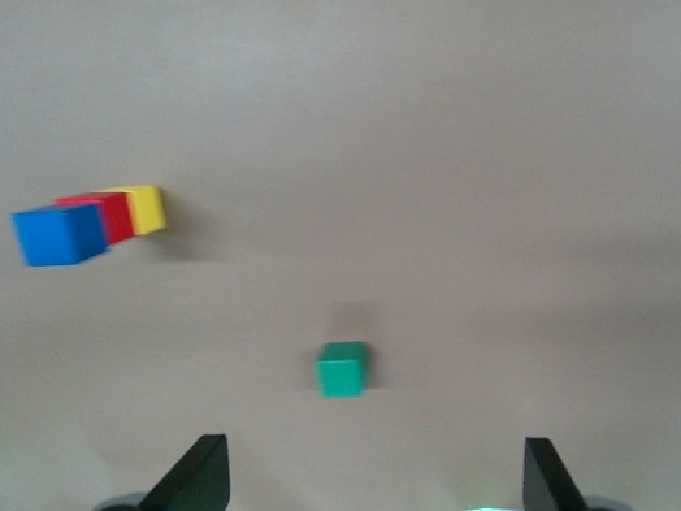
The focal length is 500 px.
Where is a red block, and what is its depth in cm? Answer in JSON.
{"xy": [113, 203], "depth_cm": 50.8}
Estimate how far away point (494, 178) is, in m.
0.554
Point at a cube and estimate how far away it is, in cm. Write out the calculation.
Position in the image: (343, 359)
Edge pixels: (342, 342), (342, 397)
Size in the image = 397 - 342 = 55 px
True size ≈ 6.5 cm
Depth = focal length · true size / size in the image = 500 · 6.5 / 55 = 59.1 cm
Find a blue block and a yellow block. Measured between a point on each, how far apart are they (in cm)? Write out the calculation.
Blue block: pixel (55, 235), depth ≈ 44.9 cm
Yellow block: pixel (144, 196), depth ≈ 55.7 cm
Difference in the image plane ≈ 5.5 cm
Depth difference = 55.7 - 44.9 = 10.8 cm
Total distance = √(difference in the image plane² + depth difference²) = √(5.5² + 10.8²) = 12.1 cm
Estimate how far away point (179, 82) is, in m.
0.544
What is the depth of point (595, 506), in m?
0.671
